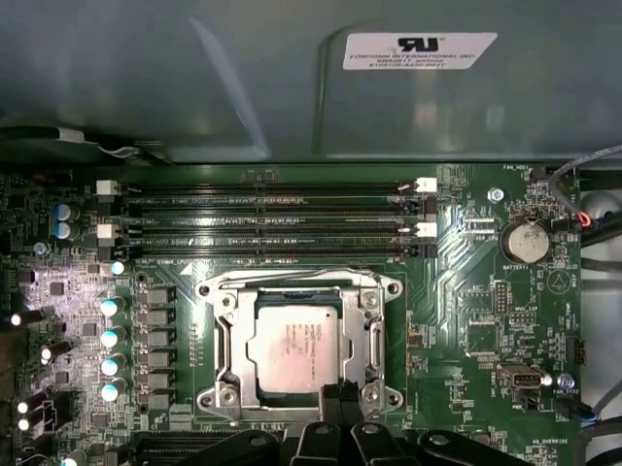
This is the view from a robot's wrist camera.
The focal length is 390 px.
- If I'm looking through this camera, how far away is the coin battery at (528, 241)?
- about 18.7 centimetres
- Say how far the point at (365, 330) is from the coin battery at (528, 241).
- about 9.1 centimetres
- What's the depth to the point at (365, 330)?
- about 18.6 centimetres
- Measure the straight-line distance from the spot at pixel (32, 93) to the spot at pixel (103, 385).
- about 14.3 centimetres
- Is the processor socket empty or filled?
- It is filled, with a metal-topped processor sitting inside the frame.
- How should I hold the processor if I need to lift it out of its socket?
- Release the retention frame first, then hold the processor by its edges without touching the contacts underneath.
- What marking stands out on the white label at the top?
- It has a bold black symbol that looks like a backwards R joined to a U, with smaller printed text below it.
